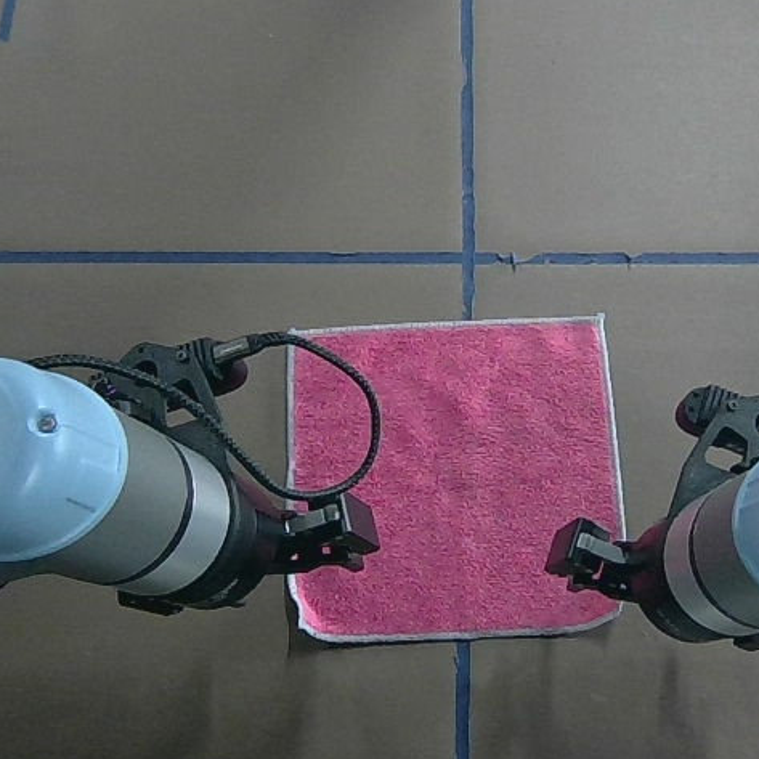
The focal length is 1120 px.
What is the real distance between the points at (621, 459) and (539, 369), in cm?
9.3
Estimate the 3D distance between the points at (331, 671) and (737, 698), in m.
0.284
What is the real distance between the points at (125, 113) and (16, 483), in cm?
61.2
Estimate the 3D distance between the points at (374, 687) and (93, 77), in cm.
56.5
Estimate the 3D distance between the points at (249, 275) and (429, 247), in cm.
14.5
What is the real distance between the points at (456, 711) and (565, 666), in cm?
8.2
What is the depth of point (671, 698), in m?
0.780
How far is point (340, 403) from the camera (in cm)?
84.6
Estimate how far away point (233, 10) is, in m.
0.981
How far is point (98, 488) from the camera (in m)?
0.439
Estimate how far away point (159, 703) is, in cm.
77.3
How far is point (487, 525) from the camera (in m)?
0.815
